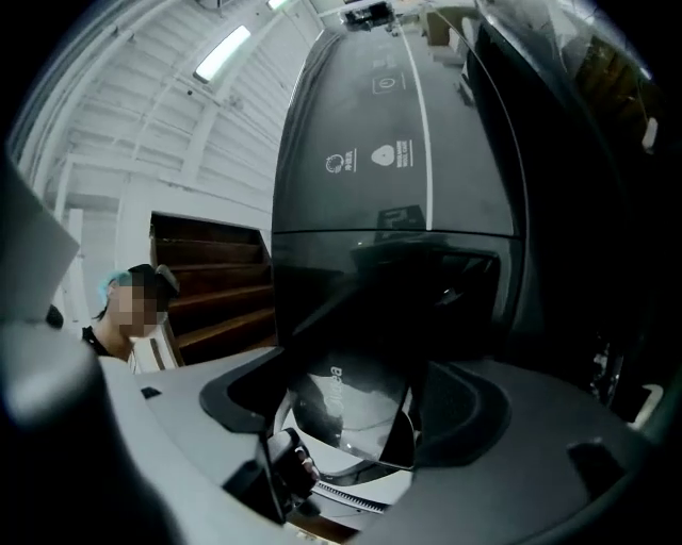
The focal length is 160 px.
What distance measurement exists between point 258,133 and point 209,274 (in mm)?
2023

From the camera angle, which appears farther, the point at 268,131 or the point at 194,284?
the point at 268,131

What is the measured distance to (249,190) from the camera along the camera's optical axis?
1798 millimetres

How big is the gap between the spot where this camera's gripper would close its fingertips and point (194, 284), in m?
1.504

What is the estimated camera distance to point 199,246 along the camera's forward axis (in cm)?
114.9

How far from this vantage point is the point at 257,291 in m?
1.499

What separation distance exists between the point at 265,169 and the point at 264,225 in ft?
3.035

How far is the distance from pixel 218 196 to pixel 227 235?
467 mm

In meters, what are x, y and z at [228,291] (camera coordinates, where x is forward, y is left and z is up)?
(1.287, 1.069, -0.187)

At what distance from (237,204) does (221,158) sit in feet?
2.124

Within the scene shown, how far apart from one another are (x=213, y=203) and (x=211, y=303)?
36.19 inches

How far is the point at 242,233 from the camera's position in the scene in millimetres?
1747

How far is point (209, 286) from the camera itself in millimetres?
1140

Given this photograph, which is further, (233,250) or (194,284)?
(233,250)

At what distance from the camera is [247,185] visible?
1755 mm

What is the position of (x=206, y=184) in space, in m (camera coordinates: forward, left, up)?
(1.259, 1.454, 0.901)

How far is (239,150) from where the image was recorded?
59.61 inches

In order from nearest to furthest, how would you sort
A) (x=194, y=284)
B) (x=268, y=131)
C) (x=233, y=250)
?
(x=194, y=284), (x=233, y=250), (x=268, y=131)

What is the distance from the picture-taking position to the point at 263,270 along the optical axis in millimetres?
1754

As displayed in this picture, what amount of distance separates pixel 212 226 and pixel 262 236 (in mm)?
637

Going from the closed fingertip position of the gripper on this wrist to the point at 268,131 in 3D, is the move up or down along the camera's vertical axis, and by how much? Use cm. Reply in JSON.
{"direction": "up", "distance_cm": 212.3}

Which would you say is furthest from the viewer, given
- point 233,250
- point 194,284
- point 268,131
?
point 268,131

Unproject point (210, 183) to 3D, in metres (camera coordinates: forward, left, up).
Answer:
(1.302, 1.438, 0.931)

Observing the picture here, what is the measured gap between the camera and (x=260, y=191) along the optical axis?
6.425 feet

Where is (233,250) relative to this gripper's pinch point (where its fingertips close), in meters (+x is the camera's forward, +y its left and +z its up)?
(1.392, 1.166, 0.264)
